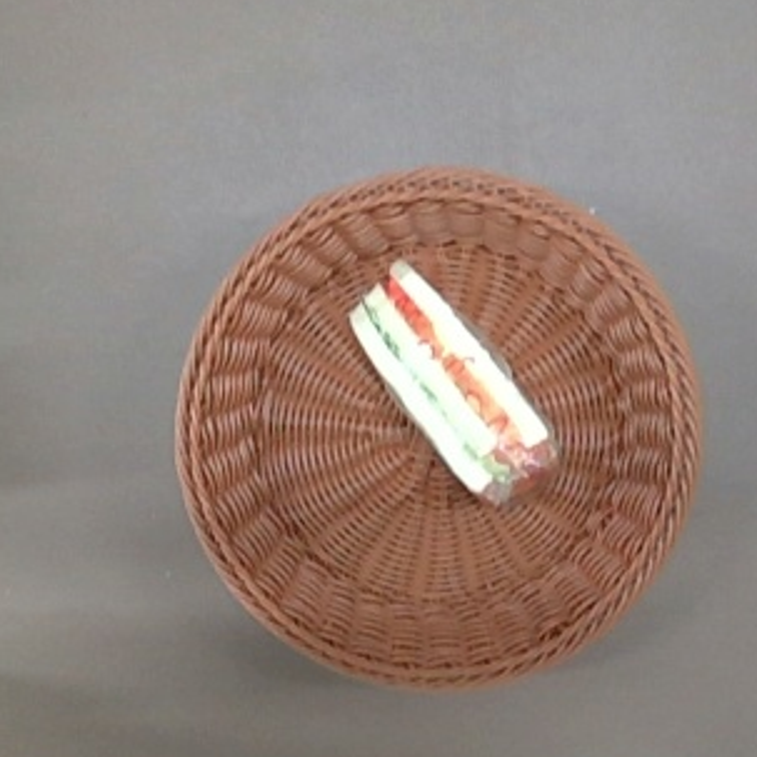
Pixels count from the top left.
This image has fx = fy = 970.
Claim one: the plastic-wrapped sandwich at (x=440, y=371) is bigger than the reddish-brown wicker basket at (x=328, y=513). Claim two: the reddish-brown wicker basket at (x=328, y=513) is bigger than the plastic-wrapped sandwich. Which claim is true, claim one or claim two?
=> Claim two.
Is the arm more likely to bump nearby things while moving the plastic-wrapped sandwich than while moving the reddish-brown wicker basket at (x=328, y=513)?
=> No.
